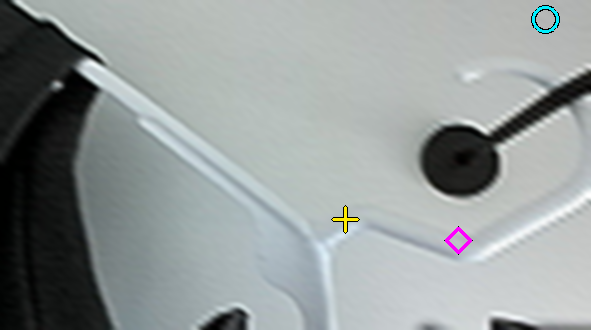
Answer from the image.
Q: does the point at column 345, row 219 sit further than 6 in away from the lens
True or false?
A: true
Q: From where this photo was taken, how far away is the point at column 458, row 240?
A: 8.8 in
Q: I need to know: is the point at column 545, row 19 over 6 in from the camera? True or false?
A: true
